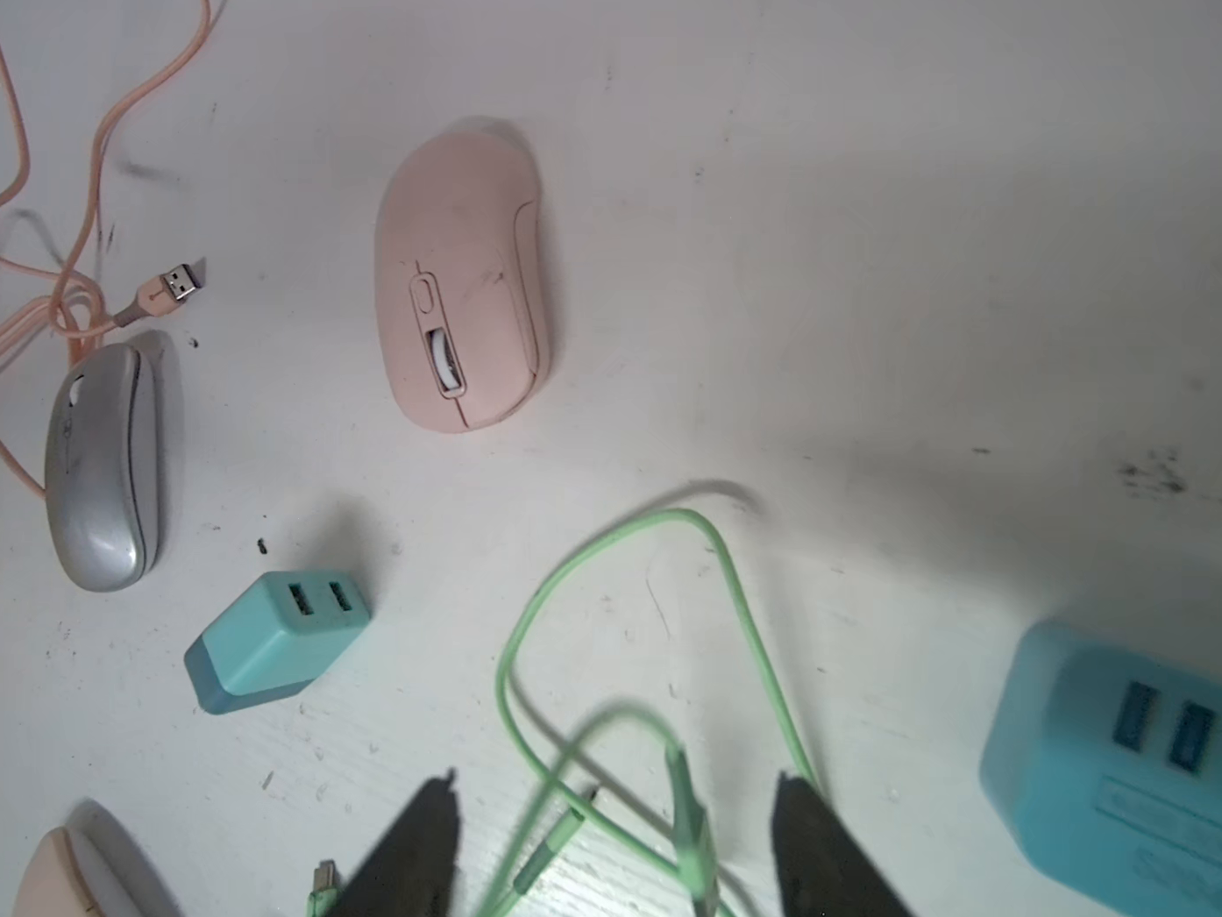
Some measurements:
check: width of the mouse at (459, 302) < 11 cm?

yes

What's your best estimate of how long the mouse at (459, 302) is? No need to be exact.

around 10 cm

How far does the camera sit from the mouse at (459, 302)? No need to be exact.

around 19 cm

